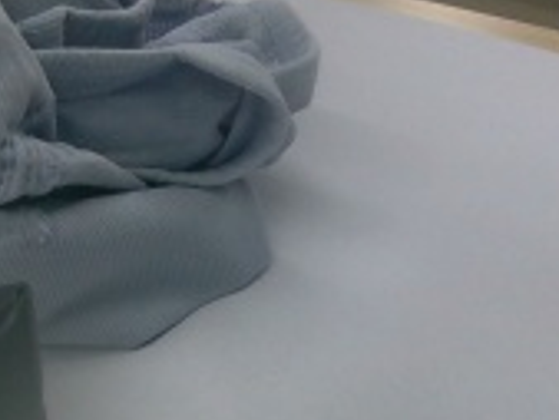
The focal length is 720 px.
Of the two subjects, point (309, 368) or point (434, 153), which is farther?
point (434, 153)

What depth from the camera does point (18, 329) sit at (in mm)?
84

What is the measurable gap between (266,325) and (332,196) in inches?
3.06

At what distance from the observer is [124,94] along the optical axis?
219 millimetres

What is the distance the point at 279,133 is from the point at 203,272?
0.158ft

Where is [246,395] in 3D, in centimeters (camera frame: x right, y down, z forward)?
(-0.9, 5.0, 19.3)

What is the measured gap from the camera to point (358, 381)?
0.197m

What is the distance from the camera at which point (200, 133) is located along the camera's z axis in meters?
0.225

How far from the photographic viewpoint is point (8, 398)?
0.267 feet

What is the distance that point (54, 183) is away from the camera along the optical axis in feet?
0.618

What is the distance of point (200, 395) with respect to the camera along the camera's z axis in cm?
19.3

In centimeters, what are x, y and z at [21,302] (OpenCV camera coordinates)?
(-3.0, 1.1, 8.5)

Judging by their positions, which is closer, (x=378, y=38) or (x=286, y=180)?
(x=286, y=180)

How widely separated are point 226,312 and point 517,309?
9.2 centimetres

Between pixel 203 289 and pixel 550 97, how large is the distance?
22.6 centimetres

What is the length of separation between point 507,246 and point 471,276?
0.024m

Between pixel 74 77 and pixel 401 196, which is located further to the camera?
pixel 401 196

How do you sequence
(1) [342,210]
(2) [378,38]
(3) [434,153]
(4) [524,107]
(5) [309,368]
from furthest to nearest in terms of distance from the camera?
(2) [378,38] → (4) [524,107] → (3) [434,153] → (1) [342,210] → (5) [309,368]

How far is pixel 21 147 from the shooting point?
0.606ft

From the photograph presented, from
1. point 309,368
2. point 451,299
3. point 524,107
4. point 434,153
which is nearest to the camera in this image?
point 309,368

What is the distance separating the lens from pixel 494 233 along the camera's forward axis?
0.258 metres

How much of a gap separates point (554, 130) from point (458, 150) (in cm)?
5.3

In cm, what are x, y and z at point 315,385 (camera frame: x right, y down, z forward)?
(1.0, 4.9, 19.6)
